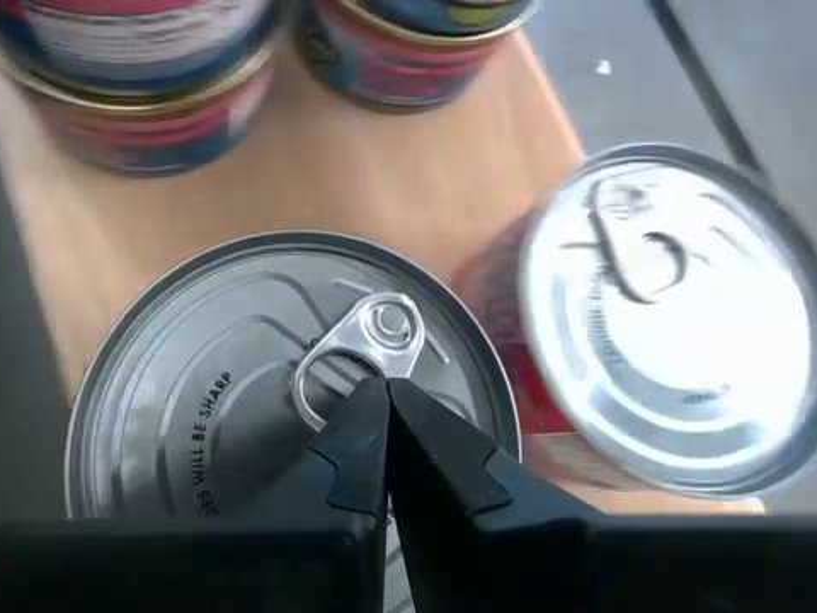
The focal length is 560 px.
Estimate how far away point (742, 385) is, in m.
0.12
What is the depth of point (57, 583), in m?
0.04
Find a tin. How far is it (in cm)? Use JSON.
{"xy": [652, 298], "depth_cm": 11.7}
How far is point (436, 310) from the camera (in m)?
0.13
